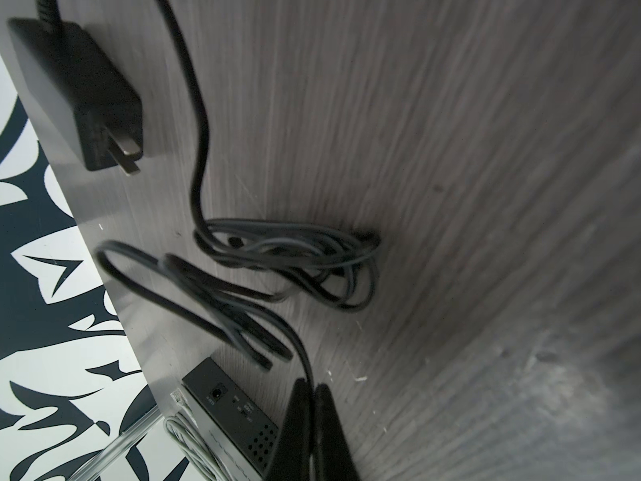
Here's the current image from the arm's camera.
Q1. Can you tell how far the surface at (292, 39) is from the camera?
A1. 0.065 m

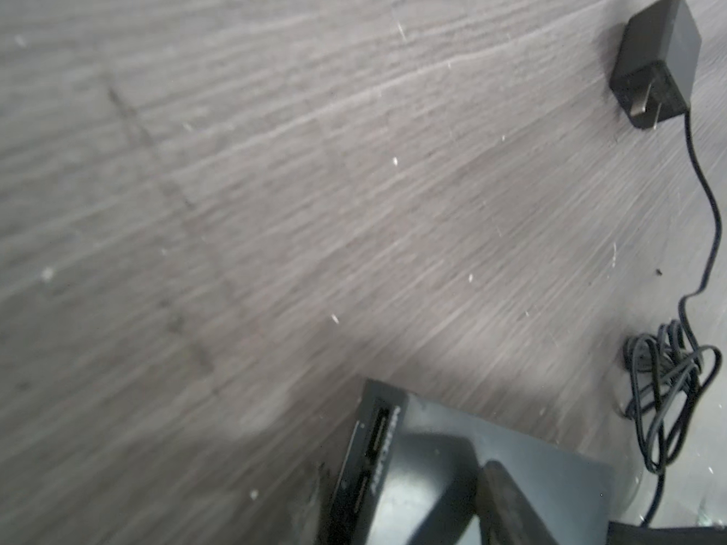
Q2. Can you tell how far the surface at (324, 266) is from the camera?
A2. 0.104 m

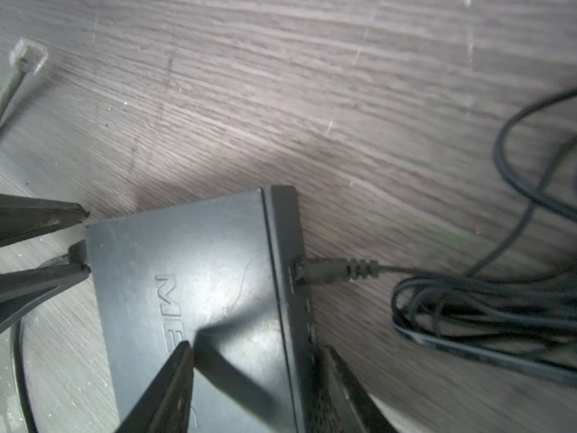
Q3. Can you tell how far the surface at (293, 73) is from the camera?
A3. 0.093 m

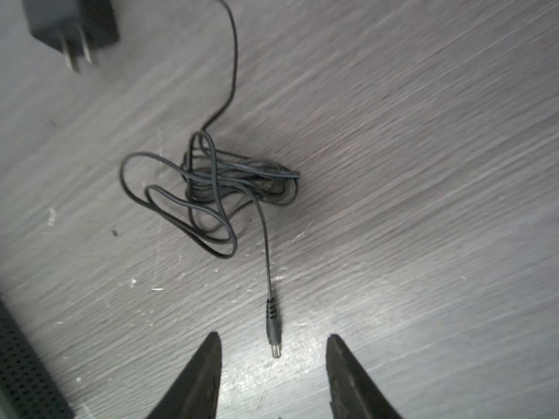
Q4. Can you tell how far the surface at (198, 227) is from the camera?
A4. 0.145 m

